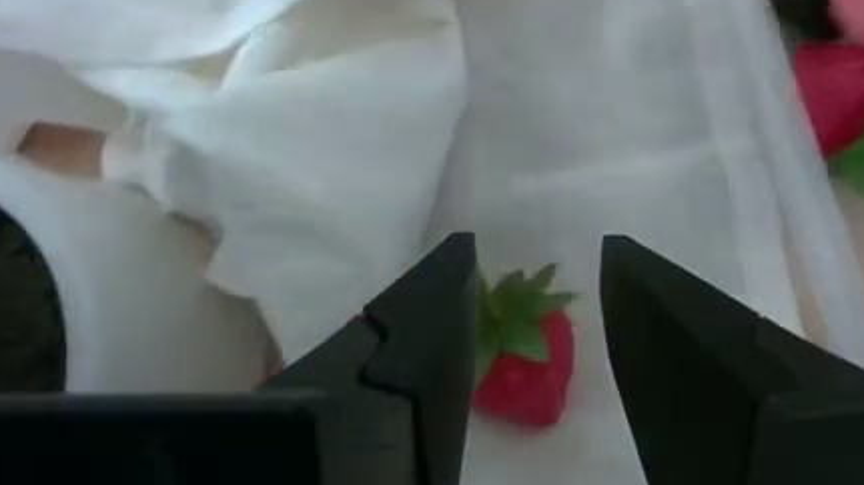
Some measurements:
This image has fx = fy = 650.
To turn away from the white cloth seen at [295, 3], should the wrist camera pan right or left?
right
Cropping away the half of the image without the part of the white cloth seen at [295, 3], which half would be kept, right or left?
left
